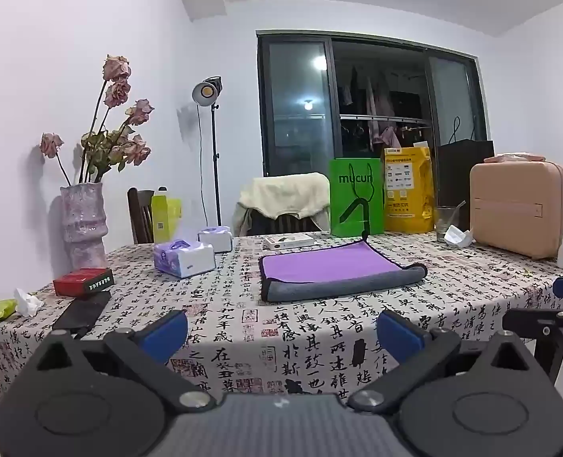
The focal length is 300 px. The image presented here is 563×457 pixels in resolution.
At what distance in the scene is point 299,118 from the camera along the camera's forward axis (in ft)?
7.98

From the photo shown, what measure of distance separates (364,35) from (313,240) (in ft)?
7.70

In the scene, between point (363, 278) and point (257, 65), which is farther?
point (257, 65)

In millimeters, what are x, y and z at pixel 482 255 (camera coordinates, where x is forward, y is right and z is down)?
(614, 499, 63)

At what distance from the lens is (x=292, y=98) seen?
2.40 m

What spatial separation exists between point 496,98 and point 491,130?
401 mm

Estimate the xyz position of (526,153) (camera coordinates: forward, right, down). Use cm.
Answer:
(52.5, 59.4, -18.9)

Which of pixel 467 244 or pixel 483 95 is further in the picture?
pixel 483 95

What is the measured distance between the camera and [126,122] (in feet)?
2.72

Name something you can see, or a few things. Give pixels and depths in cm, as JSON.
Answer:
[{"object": "black phone", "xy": [81, 312], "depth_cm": 39.2}, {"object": "green bag", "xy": [356, 197], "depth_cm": 97.5}, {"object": "purple towel", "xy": [324, 262], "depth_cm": 65.8}, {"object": "red box", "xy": [83, 281], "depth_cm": 48.1}, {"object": "table", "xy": [244, 332], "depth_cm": 36.1}]

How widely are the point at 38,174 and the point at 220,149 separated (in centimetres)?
176.5

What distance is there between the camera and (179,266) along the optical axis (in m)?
0.59

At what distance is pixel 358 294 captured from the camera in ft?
1.52

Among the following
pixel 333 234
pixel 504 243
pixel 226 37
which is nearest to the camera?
pixel 504 243

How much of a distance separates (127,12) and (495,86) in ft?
11.01

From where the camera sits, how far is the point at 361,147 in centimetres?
338.9

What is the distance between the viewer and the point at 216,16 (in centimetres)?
210.0

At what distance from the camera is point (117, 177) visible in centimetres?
104.4
